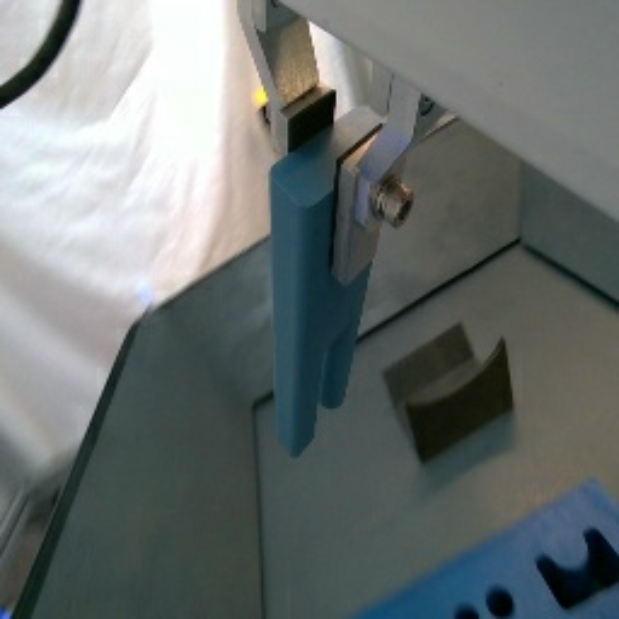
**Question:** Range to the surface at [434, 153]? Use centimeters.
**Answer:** 68.4

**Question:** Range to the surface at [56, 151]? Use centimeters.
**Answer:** 67.7

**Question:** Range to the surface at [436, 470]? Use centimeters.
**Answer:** 42.9

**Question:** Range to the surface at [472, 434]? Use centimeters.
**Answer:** 43.9

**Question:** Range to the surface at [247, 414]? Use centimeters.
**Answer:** 62.2

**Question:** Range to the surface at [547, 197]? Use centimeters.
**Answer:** 59.1

